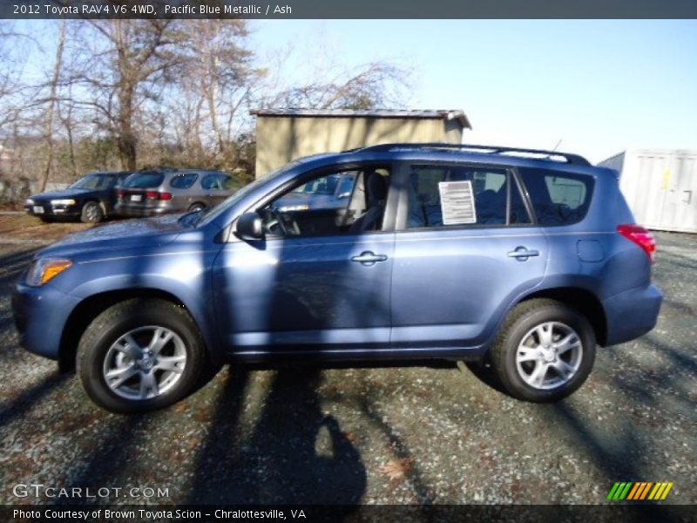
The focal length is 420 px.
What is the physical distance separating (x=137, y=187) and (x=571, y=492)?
11014 mm

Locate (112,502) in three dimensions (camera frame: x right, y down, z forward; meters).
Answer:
(-1.20, 1.23, 2.15)

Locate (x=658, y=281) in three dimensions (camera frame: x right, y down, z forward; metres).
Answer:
(4.88, 0.32, 6.64)

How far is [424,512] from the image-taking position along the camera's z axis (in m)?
2.10

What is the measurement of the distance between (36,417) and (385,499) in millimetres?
2374

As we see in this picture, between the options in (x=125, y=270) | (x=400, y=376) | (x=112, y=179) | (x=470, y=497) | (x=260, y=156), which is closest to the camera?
(x=470, y=497)

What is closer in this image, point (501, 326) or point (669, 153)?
point (501, 326)

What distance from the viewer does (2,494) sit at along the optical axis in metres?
2.17

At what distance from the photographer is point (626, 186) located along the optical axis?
13.1m

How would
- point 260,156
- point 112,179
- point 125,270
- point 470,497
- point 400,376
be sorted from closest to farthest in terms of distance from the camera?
point 470,497
point 125,270
point 400,376
point 112,179
point 260,156

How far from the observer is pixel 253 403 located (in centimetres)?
298

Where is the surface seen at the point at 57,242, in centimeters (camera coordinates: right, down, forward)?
(-211, -14, 306)

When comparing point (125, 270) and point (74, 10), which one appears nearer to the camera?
point (125, 270)

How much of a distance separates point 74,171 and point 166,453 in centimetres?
2109

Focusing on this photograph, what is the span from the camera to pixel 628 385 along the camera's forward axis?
3.37m

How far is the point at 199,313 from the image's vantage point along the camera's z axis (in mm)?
2756

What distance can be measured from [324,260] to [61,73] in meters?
20.4

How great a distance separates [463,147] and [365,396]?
2000mm

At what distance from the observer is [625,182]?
43.0 ft

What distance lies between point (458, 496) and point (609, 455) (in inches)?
40.9

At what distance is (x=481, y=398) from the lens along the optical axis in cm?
310

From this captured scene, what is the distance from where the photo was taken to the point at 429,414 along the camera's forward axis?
2.90m
